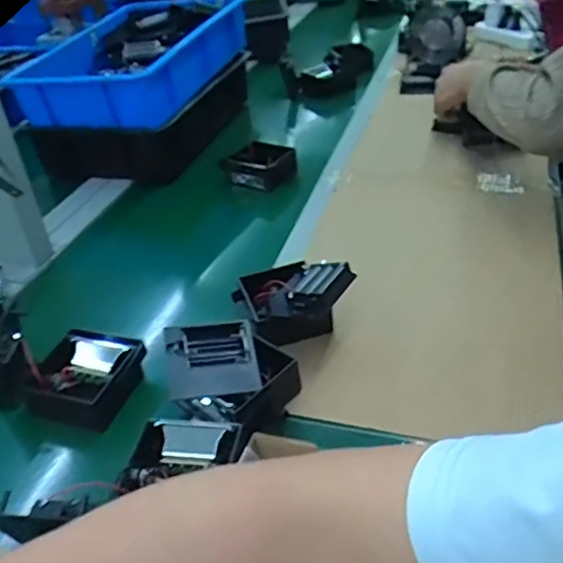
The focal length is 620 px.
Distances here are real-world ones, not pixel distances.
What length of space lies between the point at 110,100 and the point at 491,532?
0.88m

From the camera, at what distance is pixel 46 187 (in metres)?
1.12

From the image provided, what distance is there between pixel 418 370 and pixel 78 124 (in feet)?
2.17

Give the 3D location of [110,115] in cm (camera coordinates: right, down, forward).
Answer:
(-27.1, -26.3, 98.3)

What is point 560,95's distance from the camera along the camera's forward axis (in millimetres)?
706

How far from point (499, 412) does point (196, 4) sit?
93.6cm

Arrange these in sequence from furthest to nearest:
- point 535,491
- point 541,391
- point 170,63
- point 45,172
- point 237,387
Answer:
point 45,172 > point 170,63 > point 541,391 > point 237,387 > point 535,491

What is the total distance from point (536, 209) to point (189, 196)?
0.53m

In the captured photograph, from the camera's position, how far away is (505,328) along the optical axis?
2.588 ft

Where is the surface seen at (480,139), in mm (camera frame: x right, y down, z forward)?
(297, -213, 933)

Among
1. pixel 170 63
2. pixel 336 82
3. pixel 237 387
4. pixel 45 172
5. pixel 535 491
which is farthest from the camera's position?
pixel 336 82

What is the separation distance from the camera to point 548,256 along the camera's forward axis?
799mm

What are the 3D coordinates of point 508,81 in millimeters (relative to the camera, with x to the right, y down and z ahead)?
(287, -253, 790)

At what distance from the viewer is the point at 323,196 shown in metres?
0.92

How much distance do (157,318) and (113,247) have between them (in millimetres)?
149

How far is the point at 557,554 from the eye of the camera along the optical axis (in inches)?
9.26

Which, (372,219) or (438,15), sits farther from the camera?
(438,15)

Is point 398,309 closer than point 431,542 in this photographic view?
No

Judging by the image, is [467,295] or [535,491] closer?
[535,491]

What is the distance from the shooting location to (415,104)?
1139 mm

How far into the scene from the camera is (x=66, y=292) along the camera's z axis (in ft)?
3.68

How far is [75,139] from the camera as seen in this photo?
102.2 cm

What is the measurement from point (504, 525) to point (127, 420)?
480mm
